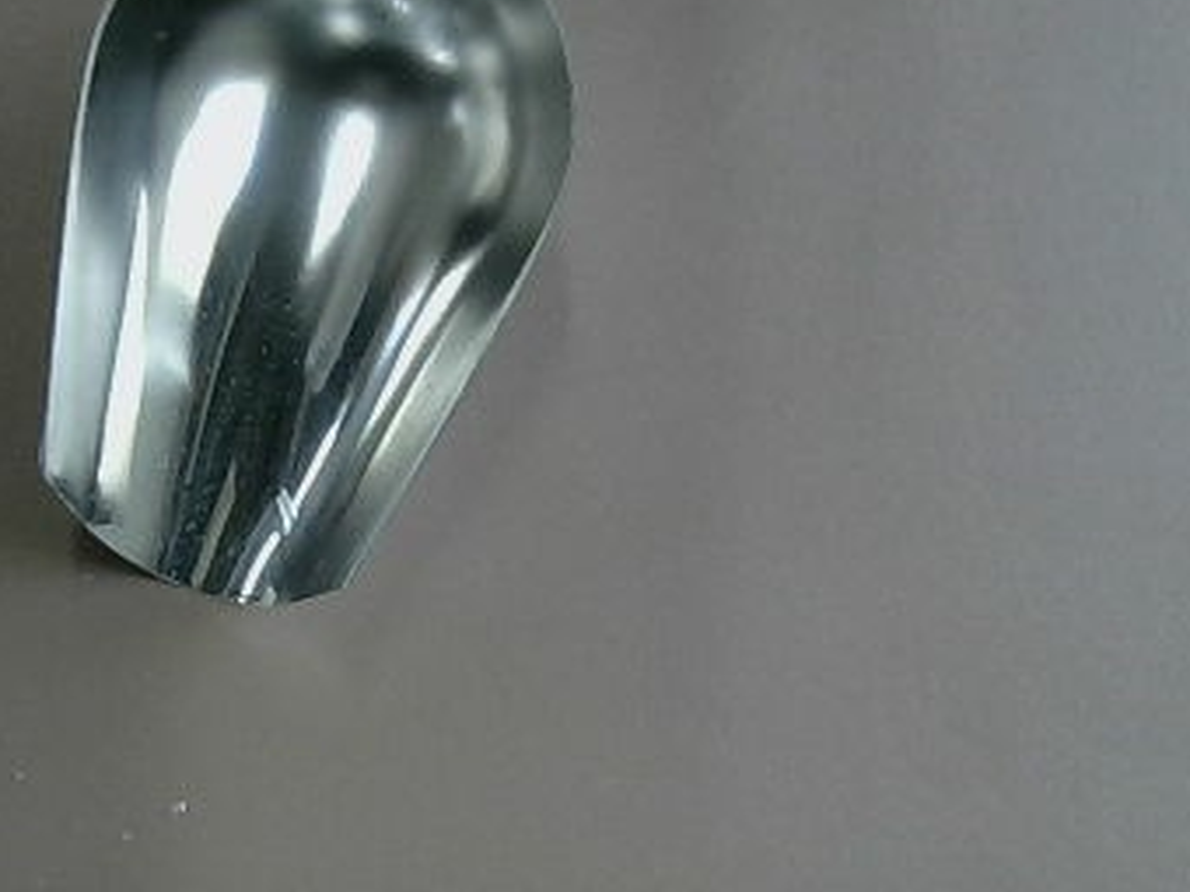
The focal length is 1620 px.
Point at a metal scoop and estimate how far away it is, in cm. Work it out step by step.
Position in the image: (292, 278)
Endpoints: (73, 134), (555, 203)
Span in pixels = √((555 - 73)² + (203 - 134)²) = 487 px
Physical span ≈ 9.5 cm
Depth = focal length × physical span / span in pixels = 1620 × 9.5 / 487 = 31.6 cm
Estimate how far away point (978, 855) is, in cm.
35.0
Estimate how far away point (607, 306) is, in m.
0.354
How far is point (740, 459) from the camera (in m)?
0.353
